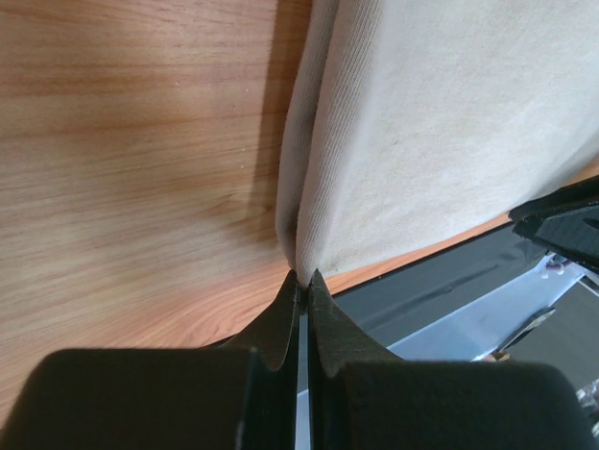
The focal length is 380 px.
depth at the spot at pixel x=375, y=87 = 10.4 centimeters
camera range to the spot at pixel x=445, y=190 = 17.1 centimeters
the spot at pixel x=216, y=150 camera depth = 10.3 centimeters
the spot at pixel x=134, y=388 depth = 3.1 centimeters
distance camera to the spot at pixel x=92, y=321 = 12.5 centimeters
